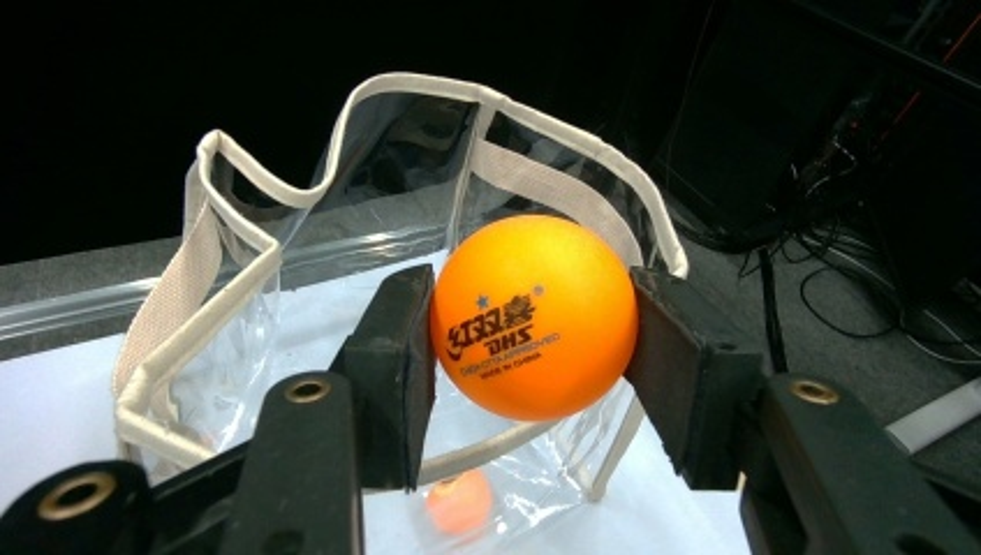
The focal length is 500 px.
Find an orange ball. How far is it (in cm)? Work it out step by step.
Pixel: (461, 496)
Opposite edges: (431, 515), (492, 492)
Span in the image = √((492 − 431)² + (515 − 492)²) = 65 px
True span ≈ 4.1 cm
Distance from the camera = focal length × true span / span in the image = 500 × 4.1 / 65 = 31.5 cm
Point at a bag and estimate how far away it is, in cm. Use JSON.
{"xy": [445, 160], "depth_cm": 34.0}
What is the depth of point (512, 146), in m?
0.315
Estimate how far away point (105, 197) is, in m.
1.127
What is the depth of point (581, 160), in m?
0.296
